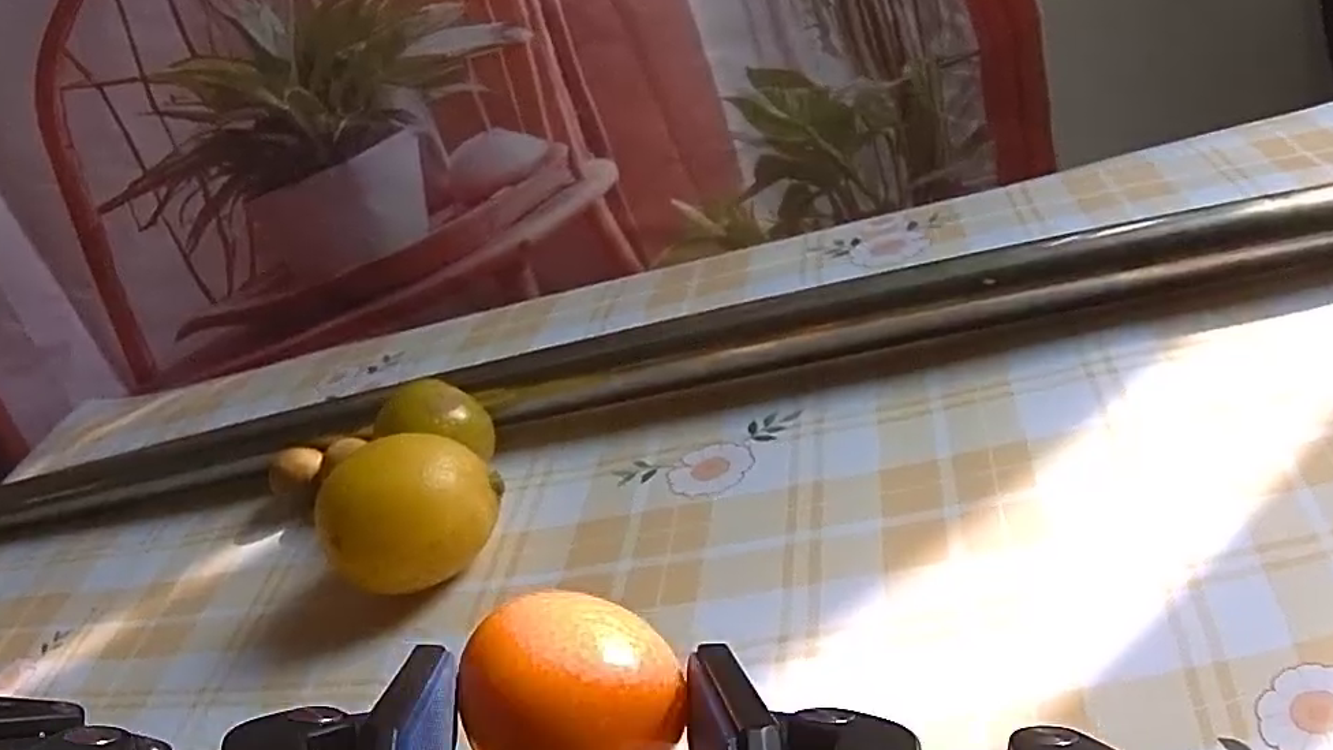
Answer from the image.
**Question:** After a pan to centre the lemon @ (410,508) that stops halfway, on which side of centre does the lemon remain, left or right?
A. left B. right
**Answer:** A

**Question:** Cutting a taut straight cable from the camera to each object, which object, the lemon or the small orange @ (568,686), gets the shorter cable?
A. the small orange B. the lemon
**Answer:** A

